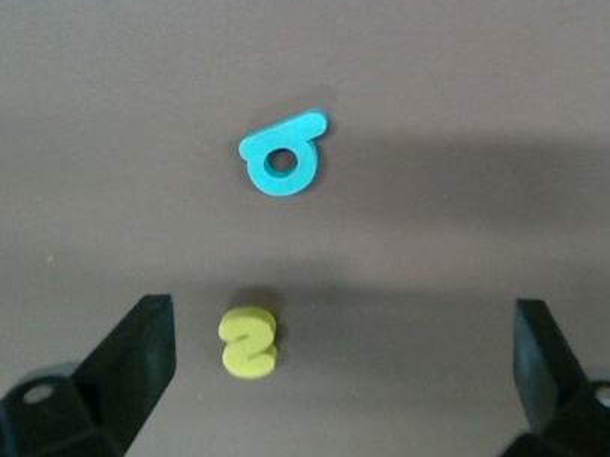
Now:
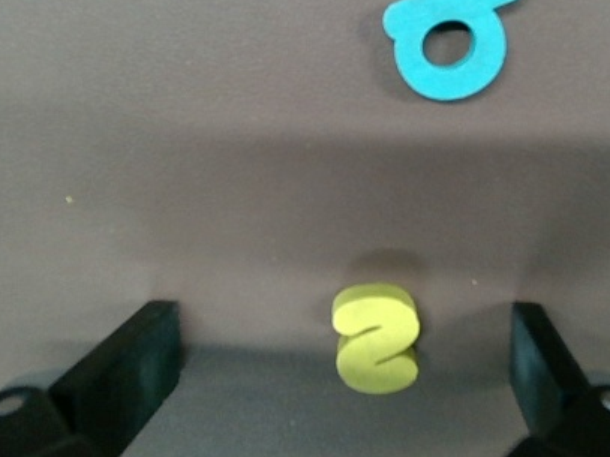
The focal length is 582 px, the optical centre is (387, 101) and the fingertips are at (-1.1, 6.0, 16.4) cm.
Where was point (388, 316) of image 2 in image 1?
[253, 329]
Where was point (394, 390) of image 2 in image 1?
[266, 374]
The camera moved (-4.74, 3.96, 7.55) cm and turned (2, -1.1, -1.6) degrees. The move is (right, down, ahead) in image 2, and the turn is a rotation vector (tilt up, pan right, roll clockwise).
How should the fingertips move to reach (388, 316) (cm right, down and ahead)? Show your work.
Same point in image 1: (253, 329)
Lens distortion: small
Without the rotation = (253, 329) rotated by (-2, 1.1, 1.6) degrees = (256, 348)
Disparity in x = 256 − 388 = -132 px
Pixels from centre = 256 − 387 = -131 px
Depth = (focal length × move right − pixels from centre × move ahead) ÷ disparity = (582 × (-4.74) − (-131) × 7.55) ÷ (-132) = (-2758.68 − (-989.05)) ÷ (-132) = -1769.63 ÷ (-132) = 13.4 cm
Right of the camera = (x − centre x) × depth ÷ focal length = (388 − 387) × 13.4 ÷ 582 = 0.0 cm
Down from the camera = (y − centre y) × depth ÷ focal length = (316 − 101) × 13.4 ÷ 582 = 5.0 cm
Offset = (right, down, depth) − fingertips = (0.0, 5.0, 13.4) − (-1.1, 6.0, 16.4) = (1.1, -1.0, -3.0) cm
Between the fingers? maybe
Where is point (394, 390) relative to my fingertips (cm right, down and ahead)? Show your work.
Same point in image 1: (266, 374)
Lens distortion: small
Without the rotation = (266, 374) rotated by (-2, 1.1, 1.6) degrees = (268, 395)
Disparity in x = 268 − 394 = -126 px
Pixels from centre = 268 − 387 = -119 px
Depth = (focal length × move right − pixels from centre × move ahead) ÷ disparity = (582 × (-4.74) − (-119) × 7.55) ÷ (-126) = (-2758.68 − (-898.45)) ÷ (-126) = -1860.23 ÷ (-126) = 14.8 cm
Right of the camera = (x − centre x) × depth ÷ focal length = (394 − 387) × 14.8 ÷ 582 = 0.2 cm
Down from the camera = (y − centre y) × depth ÷ focal length = (390 − 101) × 14.8 ÷ 582 = 7.3 cm
Offset = (right, down, depth) − fingertips = (0.2, 7.3, 14.8) − (-1.1, 6.0, 16.4) = (1.3, 1.3, -1.6) cm
Between the fingers? maybe
